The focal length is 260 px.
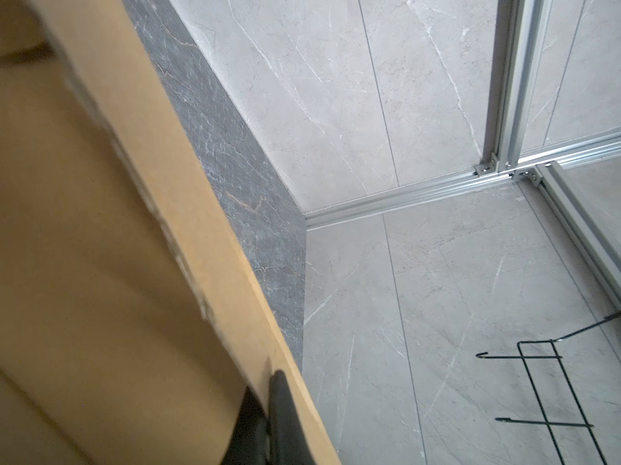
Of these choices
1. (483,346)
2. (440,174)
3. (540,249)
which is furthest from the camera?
(440,174)

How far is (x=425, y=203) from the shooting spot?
0.638 metres

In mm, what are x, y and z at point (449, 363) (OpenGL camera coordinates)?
(223, -202, -472)

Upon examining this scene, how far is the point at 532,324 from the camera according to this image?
1.522ft

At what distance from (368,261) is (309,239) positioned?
0.549 ft

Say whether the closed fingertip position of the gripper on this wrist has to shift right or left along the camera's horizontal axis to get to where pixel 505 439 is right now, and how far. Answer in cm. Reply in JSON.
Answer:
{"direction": "right", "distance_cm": 27.9}

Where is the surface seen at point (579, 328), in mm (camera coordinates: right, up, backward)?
(380, -129, -444)

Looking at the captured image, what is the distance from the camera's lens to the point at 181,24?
33.5 cm

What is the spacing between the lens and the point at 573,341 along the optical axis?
1.436ft

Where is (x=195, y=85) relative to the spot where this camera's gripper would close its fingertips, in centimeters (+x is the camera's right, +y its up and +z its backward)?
(-14.4, 24.1, -24.8)

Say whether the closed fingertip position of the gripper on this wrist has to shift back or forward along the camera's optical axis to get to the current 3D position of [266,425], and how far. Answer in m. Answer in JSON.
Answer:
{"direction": "back", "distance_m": 0.025}

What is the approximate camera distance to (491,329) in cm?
47.7

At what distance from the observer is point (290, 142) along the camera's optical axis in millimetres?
542

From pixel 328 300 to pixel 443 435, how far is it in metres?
0.276

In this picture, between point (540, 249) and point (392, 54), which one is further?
point (540, 249)

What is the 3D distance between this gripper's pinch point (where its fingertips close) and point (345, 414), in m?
0.468

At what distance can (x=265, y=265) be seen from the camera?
0.430 metres

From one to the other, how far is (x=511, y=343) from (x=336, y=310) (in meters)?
0.282

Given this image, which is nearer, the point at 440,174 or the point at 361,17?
the point at 361,17

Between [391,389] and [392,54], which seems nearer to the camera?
[392,54]

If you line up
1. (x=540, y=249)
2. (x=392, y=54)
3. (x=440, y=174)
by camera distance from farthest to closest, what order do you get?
(x=440, y=174), (x=540, y=249), (x=392, y=54)

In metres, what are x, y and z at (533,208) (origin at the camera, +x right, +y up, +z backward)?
(0.401, 0.042, -0.553)

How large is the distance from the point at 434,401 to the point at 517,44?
0.500 meters

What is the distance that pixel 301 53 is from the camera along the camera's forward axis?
417 millimetres

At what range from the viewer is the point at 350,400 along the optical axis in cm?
48.9

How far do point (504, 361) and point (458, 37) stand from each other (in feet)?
1.501

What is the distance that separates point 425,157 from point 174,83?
1.606 ft
